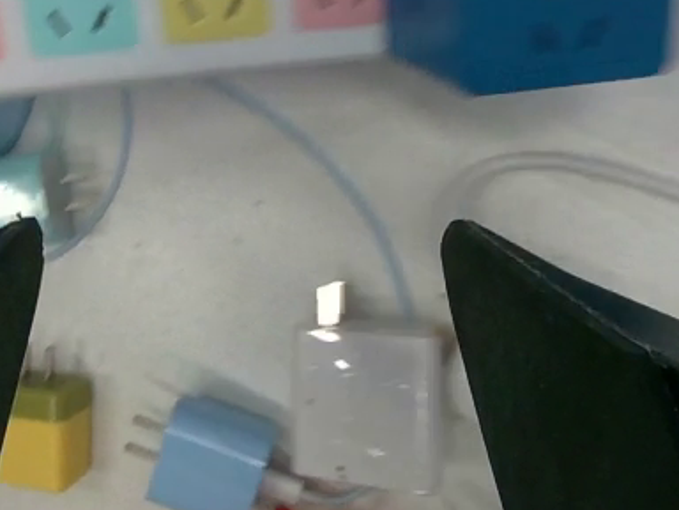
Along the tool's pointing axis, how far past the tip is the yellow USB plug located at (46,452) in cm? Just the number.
0.9
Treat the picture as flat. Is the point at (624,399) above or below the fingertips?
below
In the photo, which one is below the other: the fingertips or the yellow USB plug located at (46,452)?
the yellow USB plug located at (46,452)
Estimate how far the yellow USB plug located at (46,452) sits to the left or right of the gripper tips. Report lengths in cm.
left: 8.4
